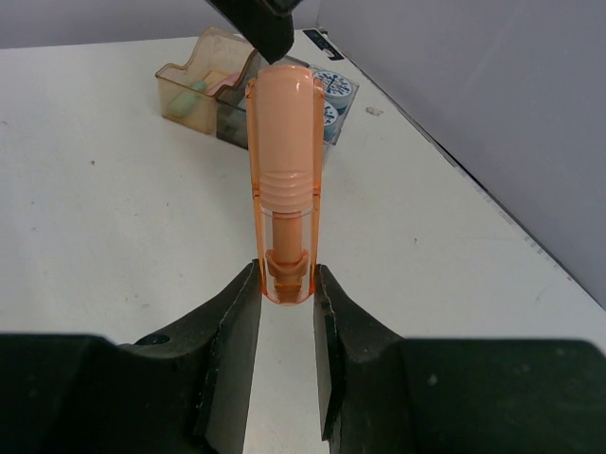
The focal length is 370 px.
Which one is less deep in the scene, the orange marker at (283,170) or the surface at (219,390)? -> That's the surface at (219,390).
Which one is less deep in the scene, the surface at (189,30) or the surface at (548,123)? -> That's the surface at (548,123).
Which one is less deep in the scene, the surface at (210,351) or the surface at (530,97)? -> That's the surface at (210,351).
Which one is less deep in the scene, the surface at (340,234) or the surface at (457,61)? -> That's the surface at (340,234).
